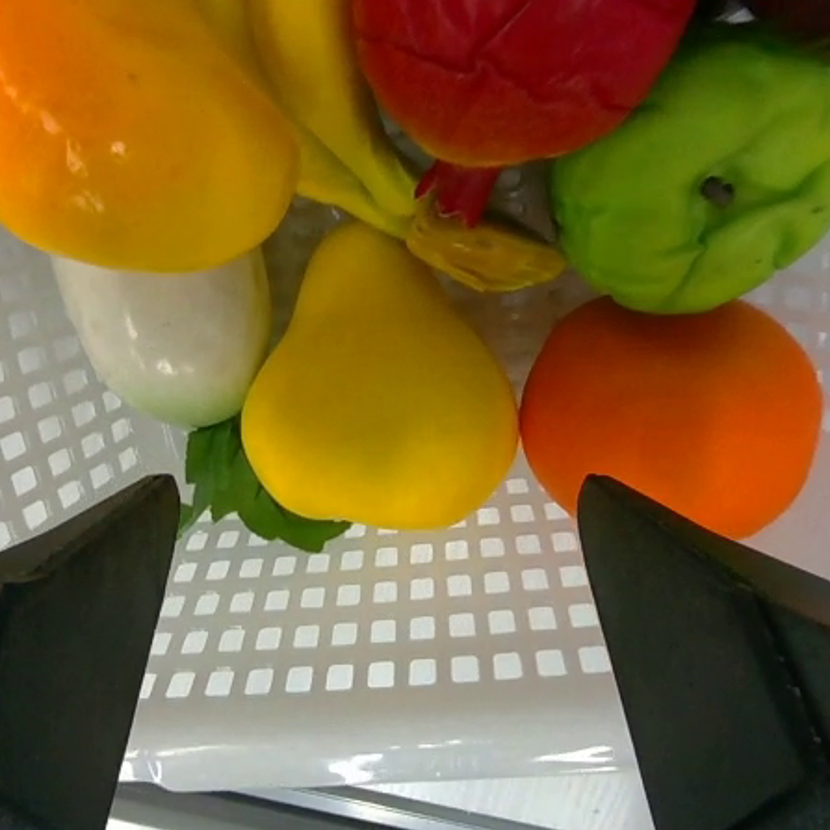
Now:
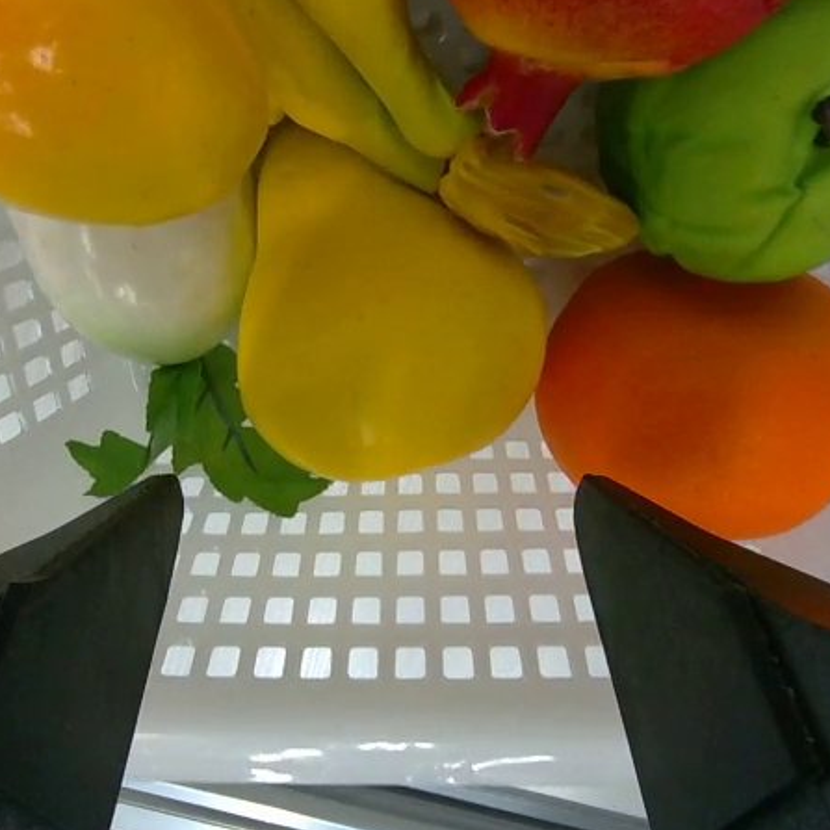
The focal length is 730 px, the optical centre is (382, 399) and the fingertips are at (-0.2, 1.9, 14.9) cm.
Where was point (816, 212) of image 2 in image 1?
[717, 261]
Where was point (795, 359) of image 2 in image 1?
[733, 375]
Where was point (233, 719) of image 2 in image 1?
[268, 729]
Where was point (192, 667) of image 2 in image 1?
[231, 688]
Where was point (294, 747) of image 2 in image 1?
[321, 750]
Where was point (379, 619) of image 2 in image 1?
[395, 637]
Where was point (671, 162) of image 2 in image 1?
[595, 229]
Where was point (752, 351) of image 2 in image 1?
[703, 372]
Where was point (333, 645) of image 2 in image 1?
[354, 662]
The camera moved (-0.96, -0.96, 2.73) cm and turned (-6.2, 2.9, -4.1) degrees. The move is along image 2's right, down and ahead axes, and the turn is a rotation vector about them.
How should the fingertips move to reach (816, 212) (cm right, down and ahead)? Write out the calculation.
In image 1: (717, 261)
Lens distortion: small
Without the rotation = (717, 261) rotated by (6.2, -2.9, 4.1) degrees = (693, 205)
Parallax in x = 693 − 816 = -123 px
Pixels from centre = 693 − 382 = 311 px
Depth = (focal length × move right − pixels from centre × move ahead) ÷ parallax = (730 × (-0.96) − 311 × 2.73) ÷ (-123) = (-700.8 − 849.03) ÷ (-123) = -1549.83 ÷ (-123) = 12.6 cm
Right of the camera = (x − centre x) × depth ÷ focal length = (816 − 382) × 12.6 ÷ 730 = 7.5 cm
Down from the camera = (y − centre y) × depth ÷ focal length = (212 − 399) × 12.6 ÷ 730 = -3.2 cm
Offset = (right, down, depth) − fingertips = (7.5, -3.2, 12.6) − (-0.2, 1.9, 14.9) = (7.7, -5.1, -2.3) cm
Between the fingers? no
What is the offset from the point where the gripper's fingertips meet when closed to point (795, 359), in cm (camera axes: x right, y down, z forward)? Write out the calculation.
In image 1: (733, 375)
Lens distortion: small
Without the rotation = (733, 375) rotated by (6.2, -2.9, 4.1) degrees = (695, 320)
Parallax in x = 695 − 795 = -100 px
Pixels from centre = 695 − 382 = 313 px
Depth = (focal length × move right − pixels from centre × move ahead) ÷ parallax = (730 × (-0.96) − 313 × 2.73) ÷ (-100) = (-700.8 − 854.49) ÷ (-100) = -1555.29 ÷ (-100) = 15.6 cm
Right of the camera = (x − centre x) × depth ÷ focal length = (795 − 382) × 15.6 ÷ 730 = 8.8 cm
Down from the camera = (y − centre y) × depth ÷ focal length = (359 − 399) × 15.6 ÷ 730 = -0.9 cm
Offset = (right, down, depth) − fingertips = (8.8, -0.9, 15.6) − (-0.2, 1.9, 14.9) = (9.0, -2.8, 0.7) cm
Between the fingers? no
